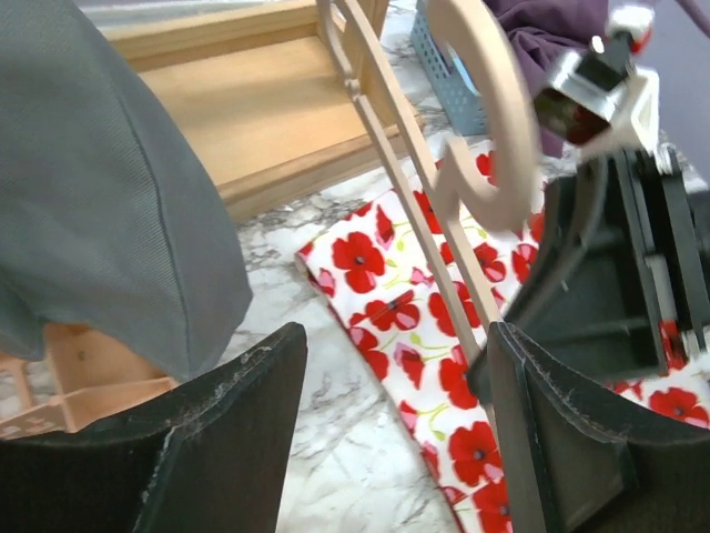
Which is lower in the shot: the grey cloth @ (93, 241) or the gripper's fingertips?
the gripper's fingertips
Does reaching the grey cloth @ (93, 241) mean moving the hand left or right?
left
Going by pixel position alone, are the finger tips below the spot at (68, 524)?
no
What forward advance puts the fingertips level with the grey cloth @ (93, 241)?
44 millimeters
